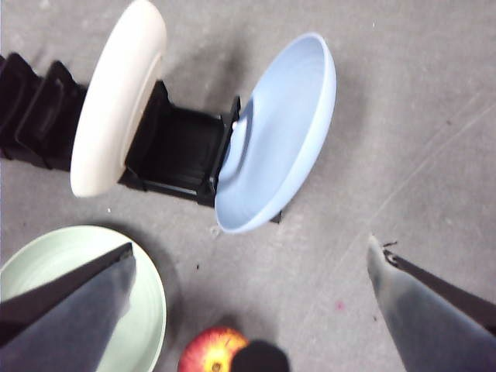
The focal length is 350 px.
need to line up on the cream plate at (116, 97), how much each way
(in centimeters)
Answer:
Slide 10.3 cm left and 3.8 cm up.
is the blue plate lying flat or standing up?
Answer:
it's standing up on its edge, leaning in the black rack.
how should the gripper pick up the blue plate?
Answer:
pinch its rim and lift gently
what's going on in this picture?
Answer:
a gripper is over a grey surface with a black rack holding a cream plate and a blue plate, with a pale green plate and a round red and yellow object nearby.
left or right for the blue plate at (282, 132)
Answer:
Confirmed: right.
